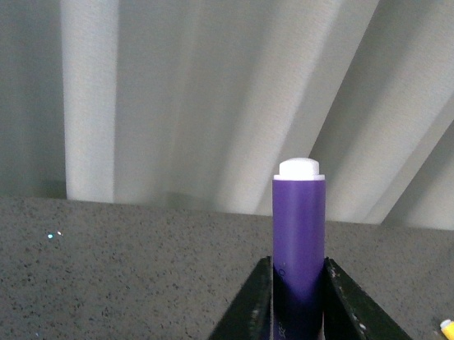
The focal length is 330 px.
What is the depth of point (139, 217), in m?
0.33
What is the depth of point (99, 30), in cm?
22.8
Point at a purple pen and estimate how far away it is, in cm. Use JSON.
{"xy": [298, 188], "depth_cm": 8.7}
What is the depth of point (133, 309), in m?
0.25
